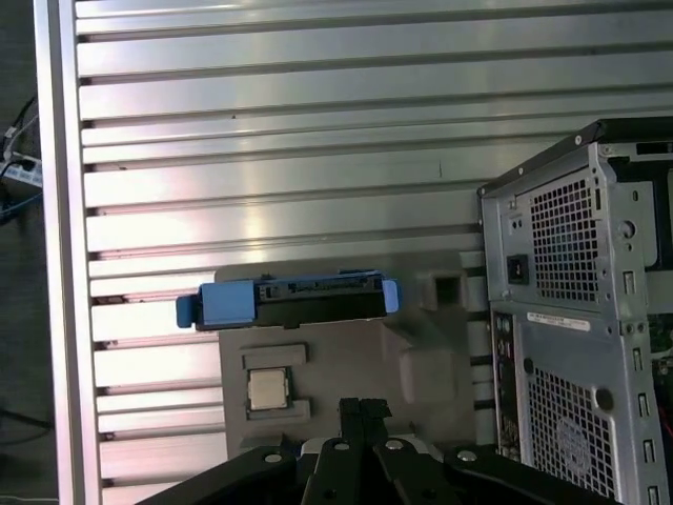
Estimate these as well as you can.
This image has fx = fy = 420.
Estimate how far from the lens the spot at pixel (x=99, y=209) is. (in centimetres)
37.4 centimetres
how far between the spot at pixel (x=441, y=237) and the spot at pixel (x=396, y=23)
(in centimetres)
20.4 centimetres
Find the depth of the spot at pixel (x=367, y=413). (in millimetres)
145 millimetres
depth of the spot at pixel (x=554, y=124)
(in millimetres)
386 millimetres
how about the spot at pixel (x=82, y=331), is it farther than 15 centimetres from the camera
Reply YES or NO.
YES
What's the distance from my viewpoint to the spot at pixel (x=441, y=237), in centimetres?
37.8 centimetres
